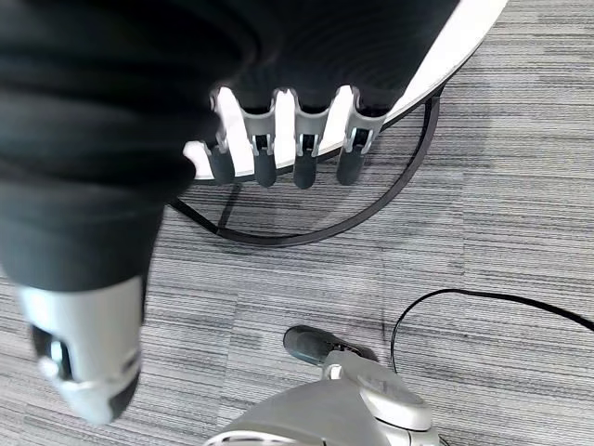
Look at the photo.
camera range to the surface at column 562, row 222	62.0 centimetres
the surface at column 295, row 342 depth	60.2 centimetres
viewer distance to the surface at column 559, row 347	57.4 centimetres
the surface at column 131, row 426 depth value	68.9 centimetres
measured depth of the surface at column 214, row 419	65.2 centimetres
distance camera to the surface at column 484, row 231	64.2 centimetres
